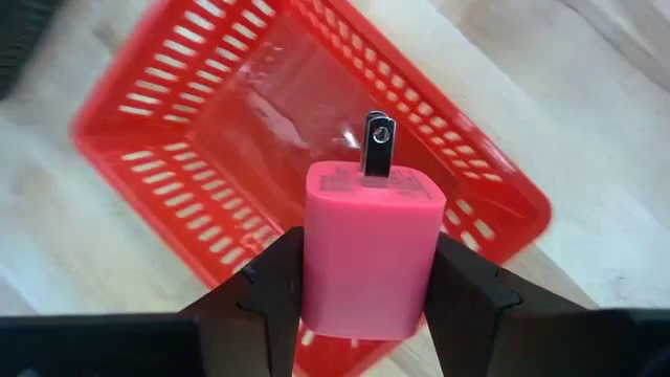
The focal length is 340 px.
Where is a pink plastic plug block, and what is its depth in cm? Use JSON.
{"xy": [369, 251], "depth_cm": 8.6}
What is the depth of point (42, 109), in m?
0.209
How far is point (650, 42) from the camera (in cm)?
14.5
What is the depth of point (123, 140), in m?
0.150
